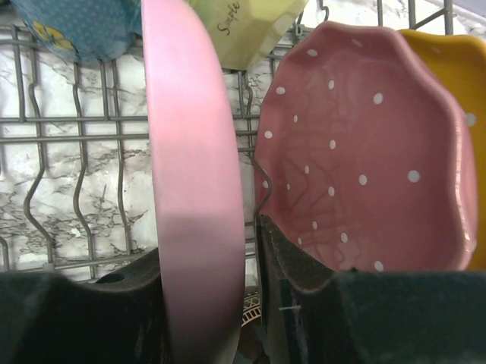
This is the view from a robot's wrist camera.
Q: In normalised coordinates running from -1 at the left edge to +1 at the right edge, is the blue mug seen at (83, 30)'s horizontal coordinate positive or negative?
A: Negative.
Q: If the photo were mistakenly rotated 180 degrees and then flipped top-to-bottom, which side of centre would the blue mug be on, right or left?
A: Right.
Q: If the pink dotted plate seen at (363, 152) were pushed to the left in the image, would it end up nearer the photo's centre?
A: Yes.
